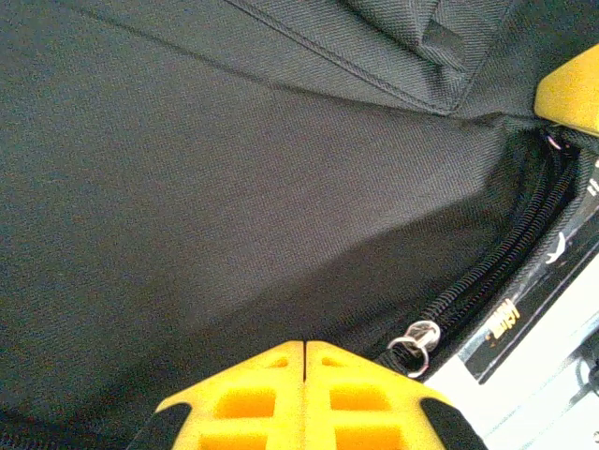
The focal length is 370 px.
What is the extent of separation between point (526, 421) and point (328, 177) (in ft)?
0.822

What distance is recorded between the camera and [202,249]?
223mm

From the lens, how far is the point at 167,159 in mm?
216

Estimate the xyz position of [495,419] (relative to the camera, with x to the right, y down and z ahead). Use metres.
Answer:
(0.151, 0.152, 0.282)

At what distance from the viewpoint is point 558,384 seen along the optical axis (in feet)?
0.975

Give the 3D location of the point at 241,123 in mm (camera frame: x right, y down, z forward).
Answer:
(-36, -61, 227)

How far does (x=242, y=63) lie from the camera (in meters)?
0.223

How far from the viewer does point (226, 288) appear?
226 millimetres

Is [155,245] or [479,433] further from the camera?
[479,433]

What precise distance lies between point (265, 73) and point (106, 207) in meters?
0.123

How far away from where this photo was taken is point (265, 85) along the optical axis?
0.229m

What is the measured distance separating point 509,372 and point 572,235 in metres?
0.120

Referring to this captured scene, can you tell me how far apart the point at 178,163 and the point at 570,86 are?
0.641 feet

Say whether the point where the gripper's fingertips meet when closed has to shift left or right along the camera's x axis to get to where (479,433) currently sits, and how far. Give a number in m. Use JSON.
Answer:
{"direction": "right", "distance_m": 0.135}

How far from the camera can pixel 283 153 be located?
0.235m

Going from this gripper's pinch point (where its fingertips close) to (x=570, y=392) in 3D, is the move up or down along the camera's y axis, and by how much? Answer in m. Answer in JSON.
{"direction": "down", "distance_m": 0.105}

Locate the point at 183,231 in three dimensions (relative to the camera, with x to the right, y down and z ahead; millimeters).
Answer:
(-70, 5, 220)

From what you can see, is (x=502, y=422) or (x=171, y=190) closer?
(x=171, y=190)

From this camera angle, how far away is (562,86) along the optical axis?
0.151m

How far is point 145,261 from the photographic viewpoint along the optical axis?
215 millimetres

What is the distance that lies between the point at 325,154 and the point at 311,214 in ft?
0.133

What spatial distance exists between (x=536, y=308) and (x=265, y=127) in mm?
248

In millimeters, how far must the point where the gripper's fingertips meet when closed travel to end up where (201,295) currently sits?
143

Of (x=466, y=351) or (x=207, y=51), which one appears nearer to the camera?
(x=207, y=51)

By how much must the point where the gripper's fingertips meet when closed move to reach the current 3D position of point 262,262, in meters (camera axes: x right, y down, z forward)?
(-0.026, -0.010, 0.139)
